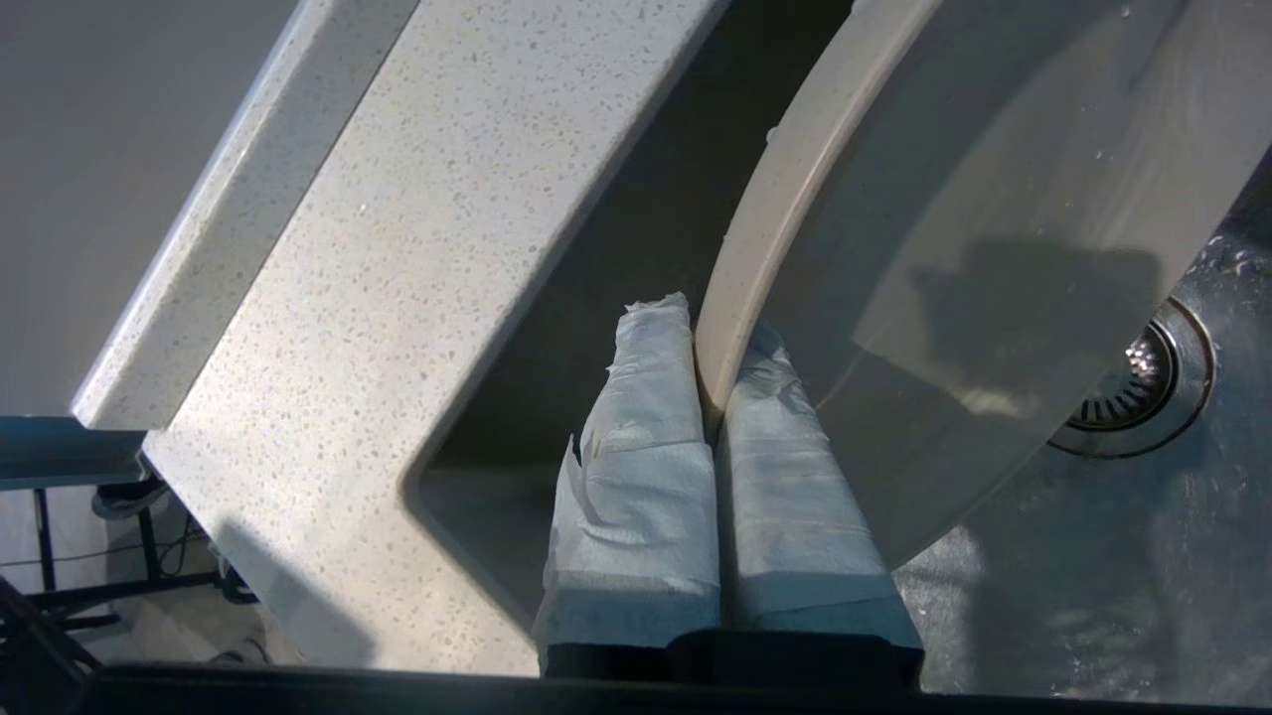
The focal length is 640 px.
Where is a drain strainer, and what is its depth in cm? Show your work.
Location: (1141, 405)
Edges: (1098, 457), (1205, 331)
Apparent size = √((1205 - 1098)² + (457 - 331)²) = 165 px
Physical size ≈ 9.7 cm
Distance = focal length × physical size / apparent size = 640 × 9.7 / 165 = 37.6 cm
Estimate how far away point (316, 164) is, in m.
0.348
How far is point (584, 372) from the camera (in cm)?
40.2
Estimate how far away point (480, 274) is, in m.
0.315
